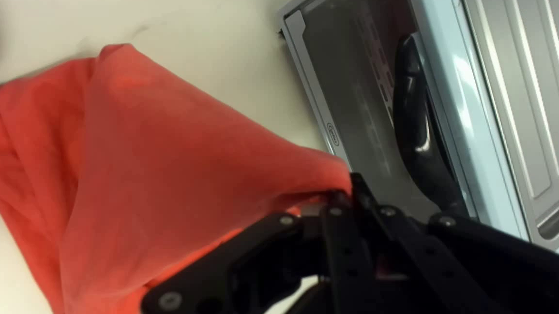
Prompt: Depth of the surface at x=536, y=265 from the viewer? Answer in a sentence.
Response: It's 9.9 cm away.

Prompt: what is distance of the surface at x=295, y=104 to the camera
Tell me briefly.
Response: Close to 40.2 cm.

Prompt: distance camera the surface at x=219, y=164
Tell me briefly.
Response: 16.0 cm, roughly.

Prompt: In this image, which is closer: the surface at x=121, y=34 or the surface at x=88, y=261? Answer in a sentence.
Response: That's the surface at x=88, y=261.

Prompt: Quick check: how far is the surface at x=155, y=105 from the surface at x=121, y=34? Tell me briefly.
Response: Estimated: 17.0 cm.

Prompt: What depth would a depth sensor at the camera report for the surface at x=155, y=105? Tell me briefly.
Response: 19.2 cm.

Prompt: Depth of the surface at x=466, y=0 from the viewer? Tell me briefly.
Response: 20.9 cm or so.

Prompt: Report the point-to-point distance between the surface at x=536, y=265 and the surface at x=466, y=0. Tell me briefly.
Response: Close to 16.9 cm.

